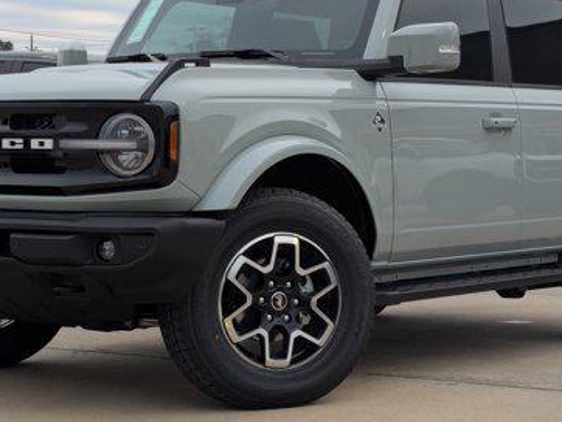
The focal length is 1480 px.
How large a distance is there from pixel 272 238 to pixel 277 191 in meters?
0.24

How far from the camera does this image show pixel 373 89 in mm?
6553

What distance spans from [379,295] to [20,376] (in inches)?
70.0

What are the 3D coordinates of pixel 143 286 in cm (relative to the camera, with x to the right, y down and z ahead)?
(-51, 28, 555)

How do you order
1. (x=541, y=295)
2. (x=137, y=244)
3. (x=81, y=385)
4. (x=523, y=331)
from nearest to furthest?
(x=137, y=244) → (x=81, y=385) → (x=523, y=331) → (x=541, y=295)

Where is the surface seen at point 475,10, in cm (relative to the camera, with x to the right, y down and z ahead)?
(98, -102, 746)

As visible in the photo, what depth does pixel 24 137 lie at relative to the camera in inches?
227

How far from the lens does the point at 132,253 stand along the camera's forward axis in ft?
18.0

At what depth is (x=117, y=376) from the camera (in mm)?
7009

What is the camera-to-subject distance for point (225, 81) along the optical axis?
19.3 ft

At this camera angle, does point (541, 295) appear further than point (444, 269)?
Yes

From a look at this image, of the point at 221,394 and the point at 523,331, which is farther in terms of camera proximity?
the point at 523,331

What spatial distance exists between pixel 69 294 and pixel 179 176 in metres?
0.63

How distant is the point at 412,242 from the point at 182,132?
1565 millimetres

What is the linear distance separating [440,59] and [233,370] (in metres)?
1.65

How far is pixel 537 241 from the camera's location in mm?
7627

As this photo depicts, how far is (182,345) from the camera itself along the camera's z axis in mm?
5713

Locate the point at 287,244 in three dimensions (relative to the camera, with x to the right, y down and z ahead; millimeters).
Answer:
(28, 135, 5974)

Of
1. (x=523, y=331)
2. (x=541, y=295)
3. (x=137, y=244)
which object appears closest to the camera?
(x=137, y=244)

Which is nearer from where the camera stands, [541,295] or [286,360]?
[286,360]

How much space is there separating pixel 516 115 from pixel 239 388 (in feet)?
7.87

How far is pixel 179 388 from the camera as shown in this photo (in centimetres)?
659

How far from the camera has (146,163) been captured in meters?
5.57
